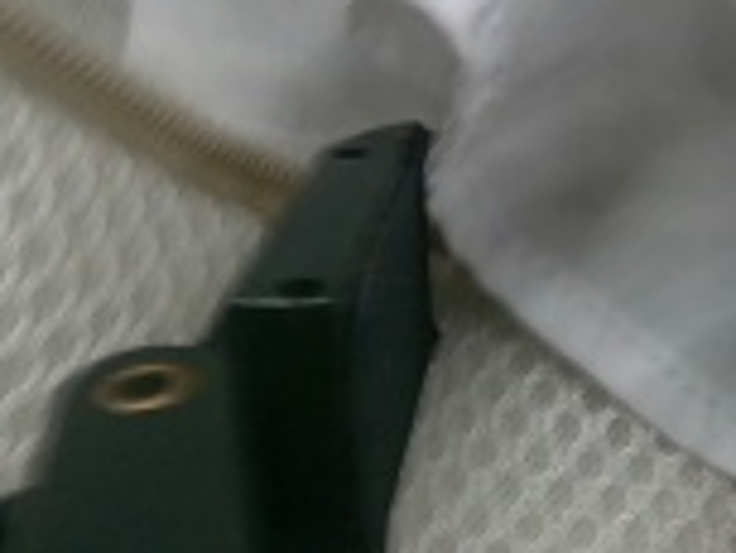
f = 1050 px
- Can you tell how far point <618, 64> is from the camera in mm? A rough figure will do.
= 92
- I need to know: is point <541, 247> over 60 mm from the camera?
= Yes
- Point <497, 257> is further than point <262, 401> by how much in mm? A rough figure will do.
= 27
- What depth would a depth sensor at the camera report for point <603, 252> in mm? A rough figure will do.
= 99
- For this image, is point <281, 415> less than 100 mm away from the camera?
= Yes
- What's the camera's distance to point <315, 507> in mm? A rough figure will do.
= 77
